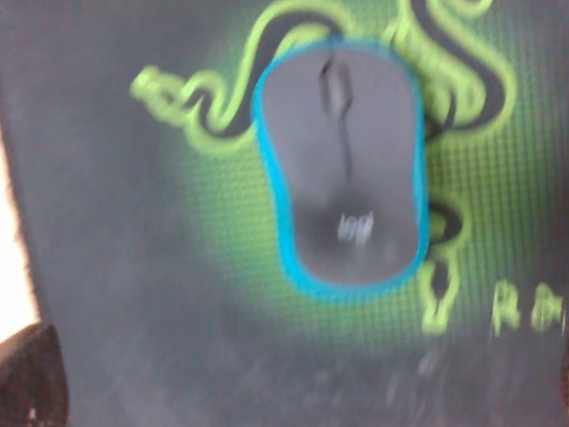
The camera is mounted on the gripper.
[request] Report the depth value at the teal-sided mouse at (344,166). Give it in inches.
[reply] Somewhere near 8.4 in.
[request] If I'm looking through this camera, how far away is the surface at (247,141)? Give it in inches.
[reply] Estimated at 9.4 in.
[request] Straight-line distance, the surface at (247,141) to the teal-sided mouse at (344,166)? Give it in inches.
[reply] Around 1.8 in, point to point.
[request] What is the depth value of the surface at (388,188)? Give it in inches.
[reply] I'd say 8.4 in.
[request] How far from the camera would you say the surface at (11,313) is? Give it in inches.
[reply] 9.9 in or so.
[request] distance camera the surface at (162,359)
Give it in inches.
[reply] About 9.9 in.
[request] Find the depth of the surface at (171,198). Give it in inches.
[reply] 9.6 in from the camera.
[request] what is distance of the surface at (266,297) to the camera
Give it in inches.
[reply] It's 9.7 in away.
